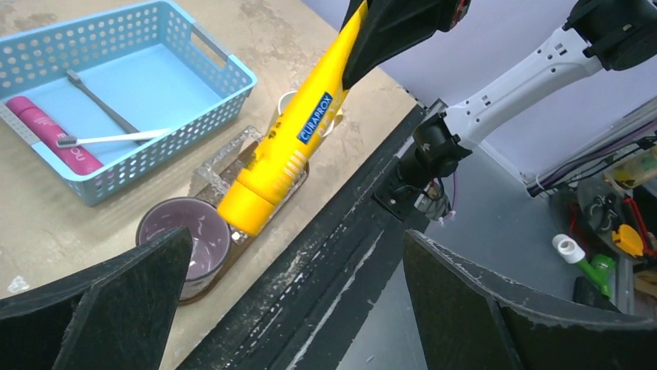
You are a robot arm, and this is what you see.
Q1. From the jaws, how far left or right is the pink tube at pixel (x=80, y=160)?
A. 28.2 centimetres left
B. 28.2 centimetres right
A1. A

Q2. How far must you still advance to be level with the glossy yellow toothpaste at pixel (x=264, y=182)?
A. 4.7 centimetres
B. 3.2 centimetres
A2. A

Q3. Question for the scene: gripper goes 10 centimetres ahead in its facing direction — is the pink tube at pixel (x=80, y=160) still beyond it?
A. No
B. Yes
A3. B

Q4. How far must I translate sideways so my jaws align with the glossy yellow toothpaste at pixel (x=264, y=182)? (Unit: centimetres)
A4. 2.0 centimetres left.

Q5. How far left/right must the TCP travel to sit in line with the toothbrush at pixel (x=68, y=141)?
A. 29.1 centimetres left
B. 29.1 centimetres right
A5. A

Q6. After going 10 centimetres forward, am I still short of the toothbrush at pixel (x=68, y=141)?
A. Yes
B. No
A6. A

